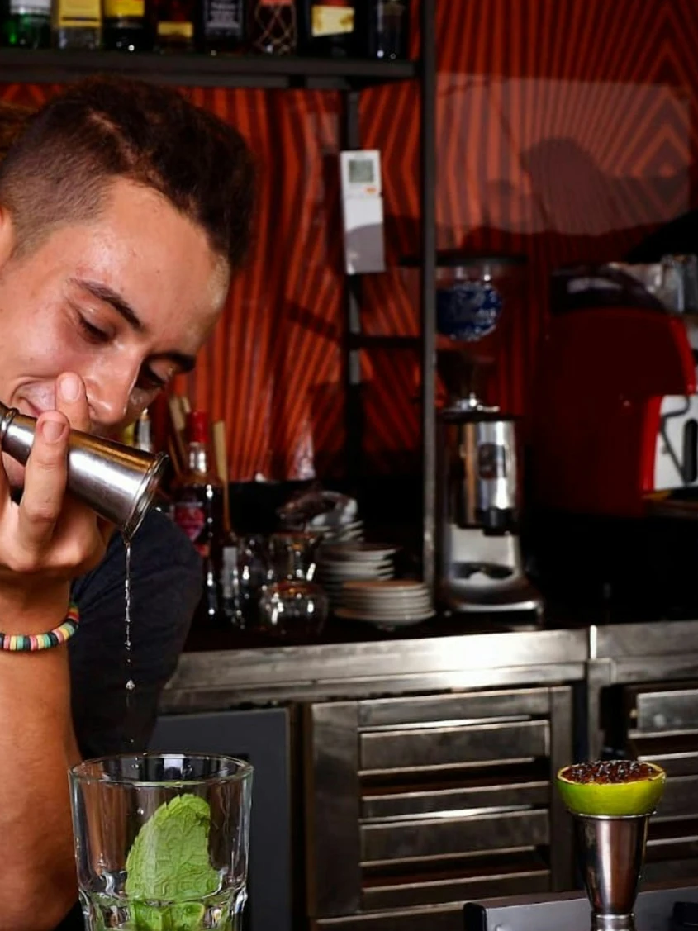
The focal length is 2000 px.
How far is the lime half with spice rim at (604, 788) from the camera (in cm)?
129.4
